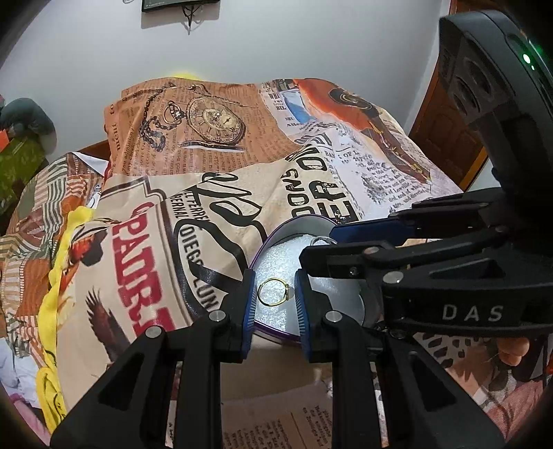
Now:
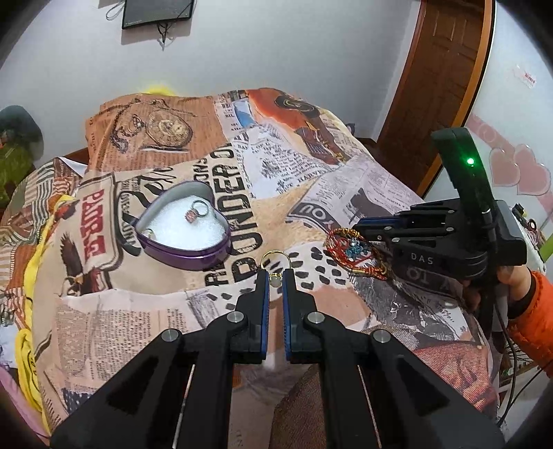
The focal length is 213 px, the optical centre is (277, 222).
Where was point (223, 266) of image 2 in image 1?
hidden
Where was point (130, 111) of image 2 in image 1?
[165, 97]
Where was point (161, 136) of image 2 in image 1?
[208, 130]
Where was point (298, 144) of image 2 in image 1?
[379, 153]
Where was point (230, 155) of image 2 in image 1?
[323, 167]
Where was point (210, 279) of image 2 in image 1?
hidden
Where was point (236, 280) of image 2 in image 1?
hidden
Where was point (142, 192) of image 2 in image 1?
[212, 222]
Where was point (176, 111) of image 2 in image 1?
[220, 99]
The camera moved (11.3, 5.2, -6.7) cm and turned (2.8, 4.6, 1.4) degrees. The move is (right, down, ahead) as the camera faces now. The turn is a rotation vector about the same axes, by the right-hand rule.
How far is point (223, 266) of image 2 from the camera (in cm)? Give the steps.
Match in image 1: hidden, so can't triangulate
Depth by eye ≈ 21.2 cm
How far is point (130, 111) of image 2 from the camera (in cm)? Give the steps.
Match in image 1: (165, 97)
Lens distortion: too large to triangulate
Depth by eye ≈ 37.7 cm
